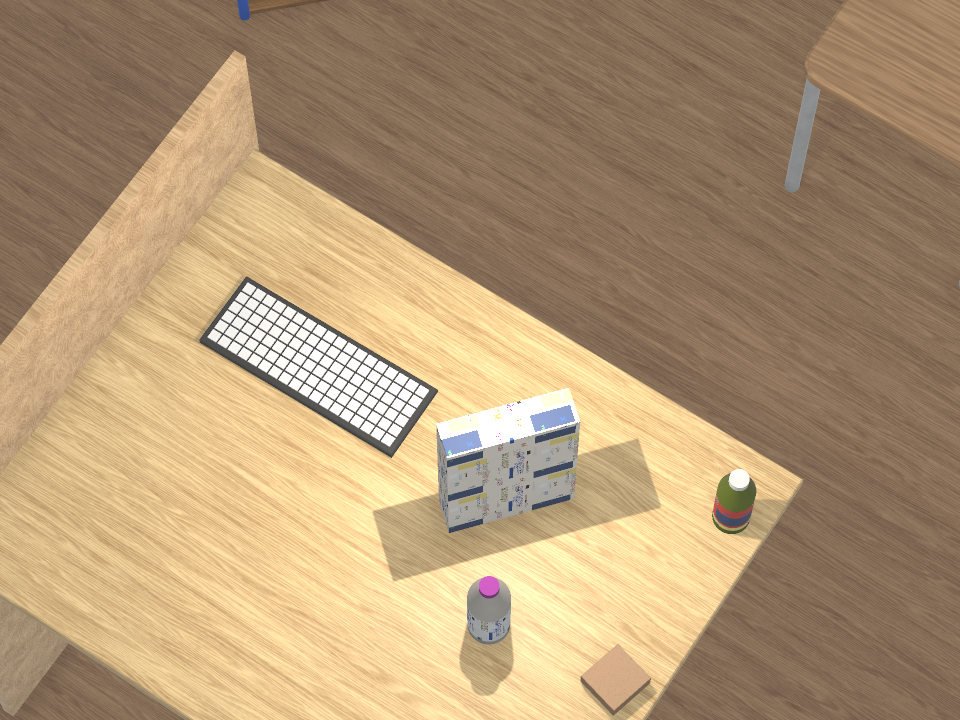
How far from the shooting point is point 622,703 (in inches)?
173.74

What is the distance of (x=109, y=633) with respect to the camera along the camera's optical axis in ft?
14.707

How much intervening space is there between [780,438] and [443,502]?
1175 millimetres

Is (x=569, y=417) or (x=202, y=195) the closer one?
(x=569, y=417)

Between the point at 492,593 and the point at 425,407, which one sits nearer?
the point at 492,593

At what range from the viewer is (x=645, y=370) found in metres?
5.556

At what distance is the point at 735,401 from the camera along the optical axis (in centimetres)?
553.1

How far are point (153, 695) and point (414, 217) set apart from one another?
1496 millimetres

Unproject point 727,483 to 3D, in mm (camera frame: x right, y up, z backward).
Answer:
(366, -183, -4432)

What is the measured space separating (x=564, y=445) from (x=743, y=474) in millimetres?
277

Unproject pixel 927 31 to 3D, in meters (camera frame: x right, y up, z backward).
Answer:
(0.794, 0.583, -5.315)

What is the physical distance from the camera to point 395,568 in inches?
178.09

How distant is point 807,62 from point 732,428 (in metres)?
0.696

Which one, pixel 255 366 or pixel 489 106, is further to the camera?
pixel 489 106

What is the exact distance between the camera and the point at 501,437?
14.014 ft

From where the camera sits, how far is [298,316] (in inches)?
183.86

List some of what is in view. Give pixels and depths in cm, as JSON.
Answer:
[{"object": "bottle", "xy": [488, 610], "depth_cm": 435.4}, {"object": "keyboard", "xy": [318, 366], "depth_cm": 463.7}]

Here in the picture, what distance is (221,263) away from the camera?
4.725m
